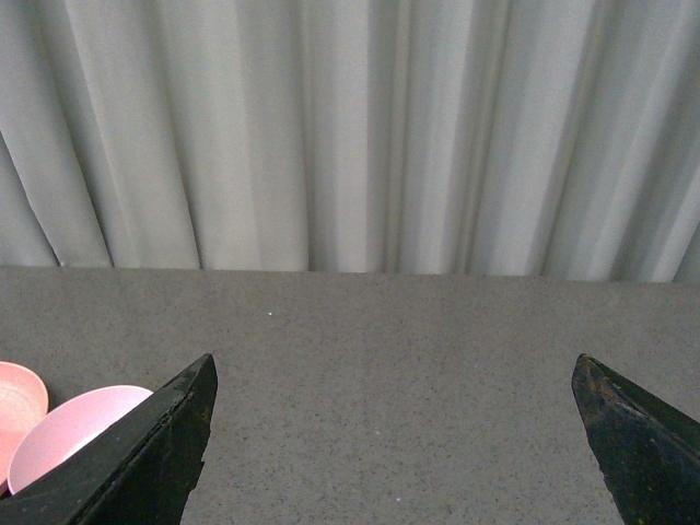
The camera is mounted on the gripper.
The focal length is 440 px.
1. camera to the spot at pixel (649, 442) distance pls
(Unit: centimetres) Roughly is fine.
~8 cm
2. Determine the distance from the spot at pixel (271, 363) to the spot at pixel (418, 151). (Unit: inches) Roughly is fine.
~14 in
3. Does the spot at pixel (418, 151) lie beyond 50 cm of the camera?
Yep
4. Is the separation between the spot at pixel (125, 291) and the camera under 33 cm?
Nope
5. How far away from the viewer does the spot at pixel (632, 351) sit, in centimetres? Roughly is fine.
~55 cm
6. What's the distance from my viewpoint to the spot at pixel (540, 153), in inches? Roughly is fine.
~24 in
